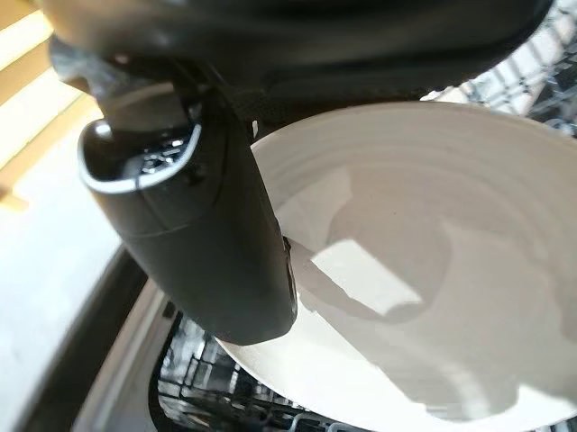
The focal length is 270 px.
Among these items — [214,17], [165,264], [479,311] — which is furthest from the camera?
[479,311]

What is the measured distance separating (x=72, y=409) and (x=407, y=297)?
164 millimetres

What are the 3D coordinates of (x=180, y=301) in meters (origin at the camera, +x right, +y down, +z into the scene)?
(-0.029, 0.021, 0.074)

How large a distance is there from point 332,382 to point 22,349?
157mm

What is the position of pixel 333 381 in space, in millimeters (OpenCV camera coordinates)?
(27, 93, 163)

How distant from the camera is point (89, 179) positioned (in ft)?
0.168

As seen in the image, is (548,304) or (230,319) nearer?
(230,319)

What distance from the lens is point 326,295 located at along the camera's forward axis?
15.1 cm

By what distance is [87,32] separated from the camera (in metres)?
0.043

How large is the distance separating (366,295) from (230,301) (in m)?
0.093

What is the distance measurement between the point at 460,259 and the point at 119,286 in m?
0.169

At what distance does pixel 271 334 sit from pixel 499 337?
0.356 feet

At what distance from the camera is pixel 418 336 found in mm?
147

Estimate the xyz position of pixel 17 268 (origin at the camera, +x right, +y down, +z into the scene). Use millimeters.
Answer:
(-148, 24, 148)

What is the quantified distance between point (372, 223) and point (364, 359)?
8.7cm

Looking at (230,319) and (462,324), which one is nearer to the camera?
(230,319)

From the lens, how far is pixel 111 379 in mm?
133

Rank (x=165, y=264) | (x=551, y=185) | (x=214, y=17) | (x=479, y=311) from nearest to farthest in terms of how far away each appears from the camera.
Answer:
(x=214, y=17) → (x=165, y=264) → (x=551, y=185) → (x=479, y=311)

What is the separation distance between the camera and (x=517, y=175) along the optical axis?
0.303 feet

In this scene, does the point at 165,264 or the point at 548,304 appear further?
the point at 548,304

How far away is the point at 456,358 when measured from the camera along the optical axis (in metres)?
0.140

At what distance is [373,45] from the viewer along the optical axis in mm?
48

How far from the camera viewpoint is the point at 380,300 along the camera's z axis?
0.146 metres
